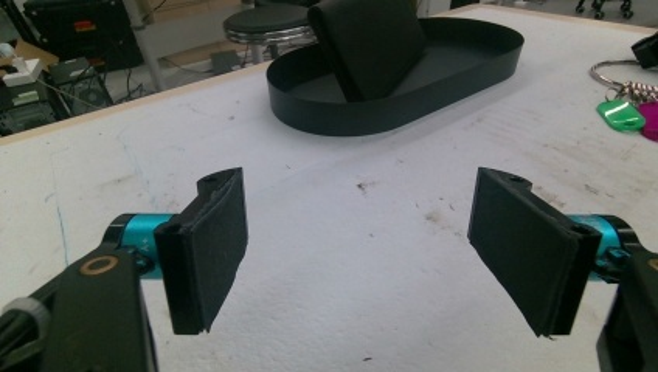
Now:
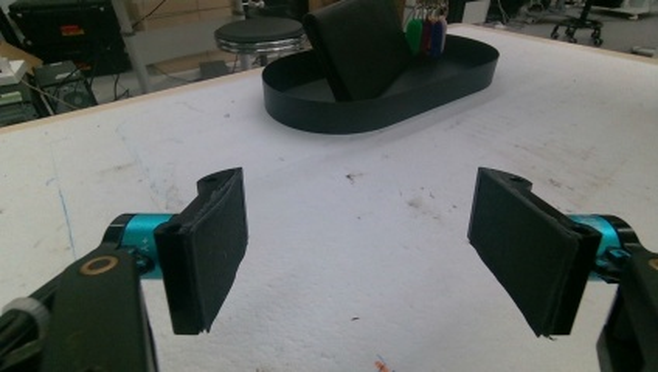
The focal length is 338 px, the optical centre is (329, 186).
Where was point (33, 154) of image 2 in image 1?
[34, 166]
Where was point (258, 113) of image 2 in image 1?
[264, 115]
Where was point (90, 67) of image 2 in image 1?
[104, 62]
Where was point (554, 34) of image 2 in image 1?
[580, 8]
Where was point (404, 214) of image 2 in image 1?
[421, 230]
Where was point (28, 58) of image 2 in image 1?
[44, 55]
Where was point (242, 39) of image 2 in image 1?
[251, 29]
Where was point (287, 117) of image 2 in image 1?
[294, 118]
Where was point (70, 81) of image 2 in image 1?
[84, 78]
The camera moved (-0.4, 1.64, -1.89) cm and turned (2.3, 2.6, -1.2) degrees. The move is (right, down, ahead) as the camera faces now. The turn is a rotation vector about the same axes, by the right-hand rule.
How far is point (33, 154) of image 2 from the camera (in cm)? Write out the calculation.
Same point in image 1: (34, 166)
Lens distortion: small
With the camera's turn undone = (34, 166) rotated by (-2.3, -2.6, 1.2) degrees = (7, 172)
Shift in x = 7 - 33 = -26 px
Pixels from centre = 7 - 329 = -322 px
Depth = (focal length * move right - pixels from centre * move ahead) / shift = (338 * (-0.4) - (-322) * (-1.89)) / (-26) = (-135.2 - 608.58) / (-26) = -743.78 / (-26) = 28.6 cm
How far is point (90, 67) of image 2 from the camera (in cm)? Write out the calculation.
Same point in image 1: (104, 62)
Lens distortion: small
With the camera's turn undone = (104, 62) rotated by (-2.3, -2.6, 1.2) degrees = (87, 69)
Shift in x = 87 - 90 = -3 px, too small to triangulate
Depth ≈ 217.4 cm
